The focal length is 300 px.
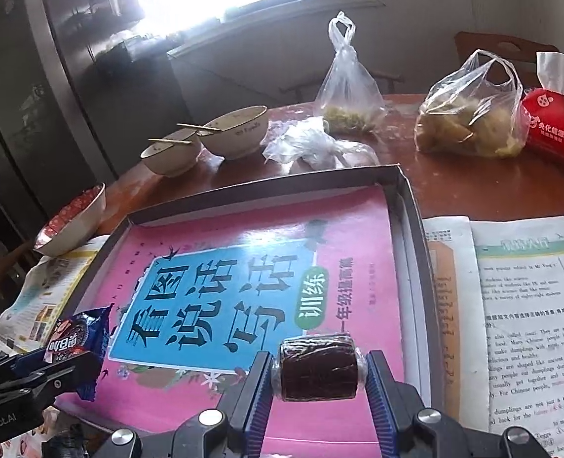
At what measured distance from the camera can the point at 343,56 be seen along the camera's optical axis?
0.382 m

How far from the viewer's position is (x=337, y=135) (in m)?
0.434

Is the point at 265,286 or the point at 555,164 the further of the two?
the point at 555,164

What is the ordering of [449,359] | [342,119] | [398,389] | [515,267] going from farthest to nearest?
1. [342,119]
2. [515,267]
3. [449,359]
4. [398,389]

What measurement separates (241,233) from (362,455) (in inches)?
8.12

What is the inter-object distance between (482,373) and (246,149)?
1.360ft

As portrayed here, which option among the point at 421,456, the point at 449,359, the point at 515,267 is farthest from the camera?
the point at 515,267

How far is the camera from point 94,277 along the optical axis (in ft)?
0.901

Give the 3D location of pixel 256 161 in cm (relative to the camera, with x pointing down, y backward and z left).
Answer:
(-9.8, -43.6, 3.8)

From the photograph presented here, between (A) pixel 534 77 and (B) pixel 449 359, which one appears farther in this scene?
(A) pixel 534 77

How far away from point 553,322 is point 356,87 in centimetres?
37.9

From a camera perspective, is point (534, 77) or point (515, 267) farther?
point (534, 77)

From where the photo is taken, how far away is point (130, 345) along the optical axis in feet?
0.688

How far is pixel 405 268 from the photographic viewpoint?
0.601 feet

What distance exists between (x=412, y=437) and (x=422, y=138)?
0.346 metres

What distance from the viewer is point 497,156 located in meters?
0.283

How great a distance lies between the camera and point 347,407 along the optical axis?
0.424 ft

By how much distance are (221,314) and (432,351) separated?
0.141 m

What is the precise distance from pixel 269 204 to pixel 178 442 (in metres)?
0.243

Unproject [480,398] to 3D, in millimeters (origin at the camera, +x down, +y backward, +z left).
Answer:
(86, -115, -103)

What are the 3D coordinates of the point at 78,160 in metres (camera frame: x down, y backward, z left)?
(-0.245, -0.795, 0.652)

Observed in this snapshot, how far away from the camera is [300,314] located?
0.186 m

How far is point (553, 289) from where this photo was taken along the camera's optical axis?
146 mm
